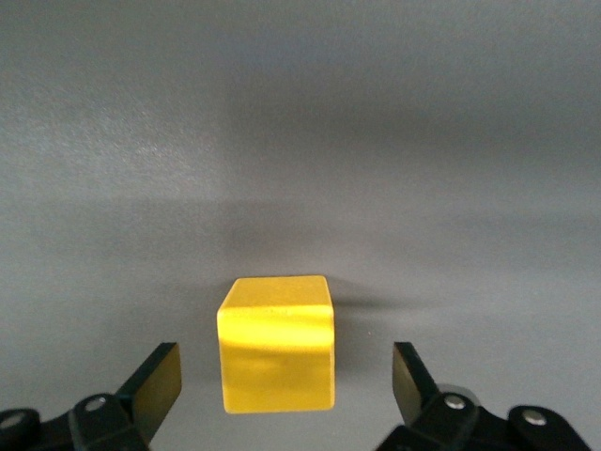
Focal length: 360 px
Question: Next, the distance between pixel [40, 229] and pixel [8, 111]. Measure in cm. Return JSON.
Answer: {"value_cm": 6.4}

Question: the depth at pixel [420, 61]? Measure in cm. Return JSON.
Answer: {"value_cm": 19.0}

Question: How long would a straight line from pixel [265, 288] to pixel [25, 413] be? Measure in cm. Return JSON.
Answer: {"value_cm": 10.1}

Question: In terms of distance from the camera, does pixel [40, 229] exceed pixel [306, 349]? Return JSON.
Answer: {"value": true}

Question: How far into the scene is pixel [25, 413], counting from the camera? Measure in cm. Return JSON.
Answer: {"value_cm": 10.0}

